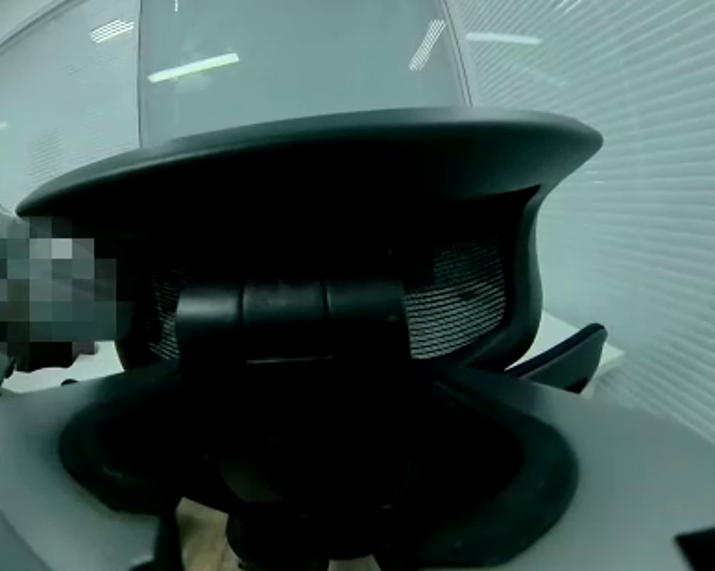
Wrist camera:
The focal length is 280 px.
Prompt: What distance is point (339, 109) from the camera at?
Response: 0.843 metres

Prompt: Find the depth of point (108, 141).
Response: 0.739 metres

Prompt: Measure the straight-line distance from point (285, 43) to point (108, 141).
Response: 0.835 metres

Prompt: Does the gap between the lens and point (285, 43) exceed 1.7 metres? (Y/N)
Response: N

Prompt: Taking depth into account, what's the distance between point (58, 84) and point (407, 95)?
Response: 1.613 metres

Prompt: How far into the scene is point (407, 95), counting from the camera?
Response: 0.862 metres

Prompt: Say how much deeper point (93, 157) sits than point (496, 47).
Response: 0.102 metres

